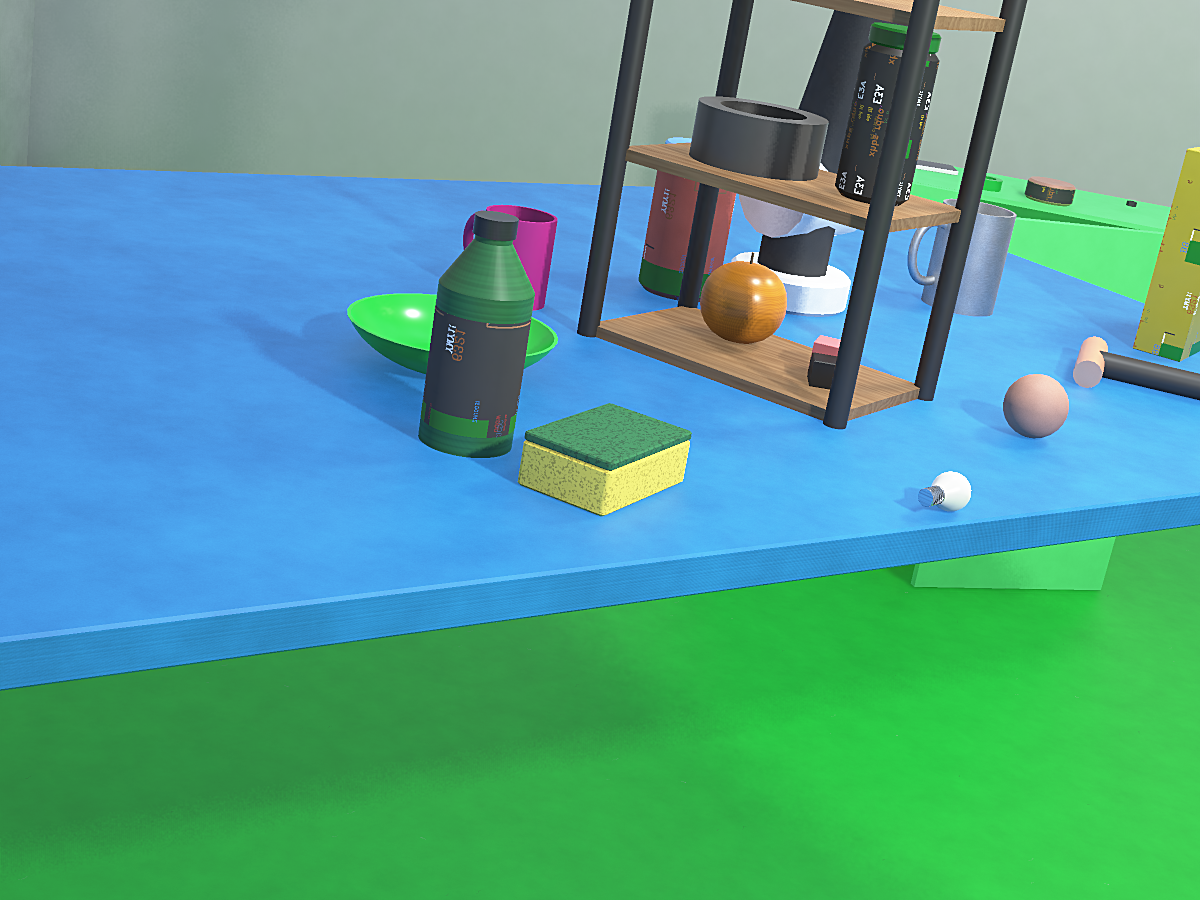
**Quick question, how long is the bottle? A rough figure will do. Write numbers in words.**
seventeen centimetres

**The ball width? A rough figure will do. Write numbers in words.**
five centimetres

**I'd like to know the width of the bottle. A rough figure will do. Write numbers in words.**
seven centimetres

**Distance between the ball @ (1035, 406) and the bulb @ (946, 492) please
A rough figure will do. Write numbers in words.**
twenty-four centimetres

